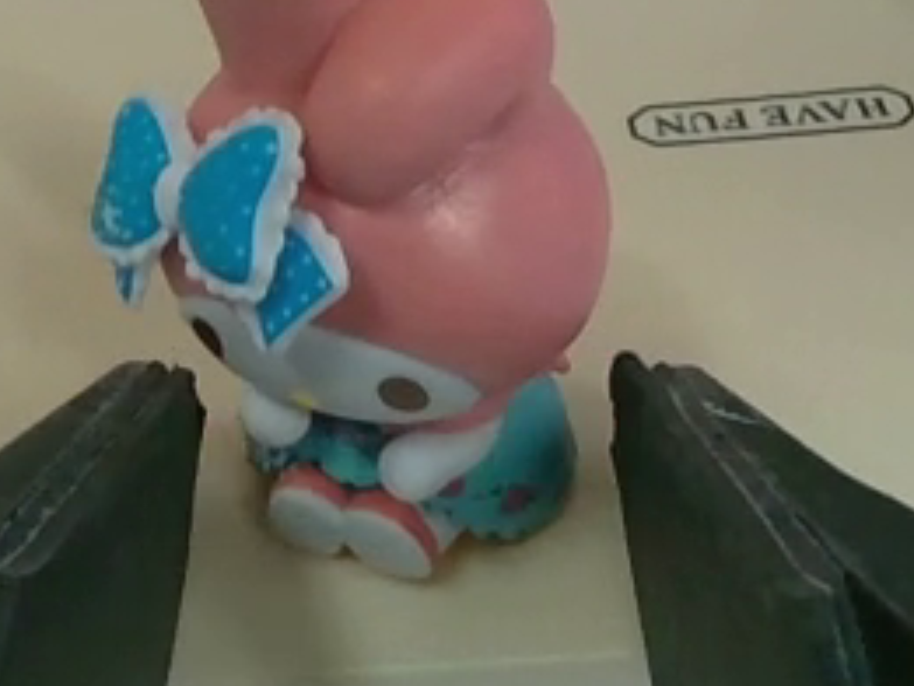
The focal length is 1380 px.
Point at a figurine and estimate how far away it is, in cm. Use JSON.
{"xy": [372, 215], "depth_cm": 11.4}
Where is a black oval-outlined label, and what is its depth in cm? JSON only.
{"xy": [863, 110], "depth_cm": 20.3}
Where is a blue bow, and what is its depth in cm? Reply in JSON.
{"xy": [218, 197], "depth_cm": 11.1}
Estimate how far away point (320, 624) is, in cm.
14.0
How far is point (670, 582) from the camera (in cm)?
13.1
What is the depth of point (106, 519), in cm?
11.4
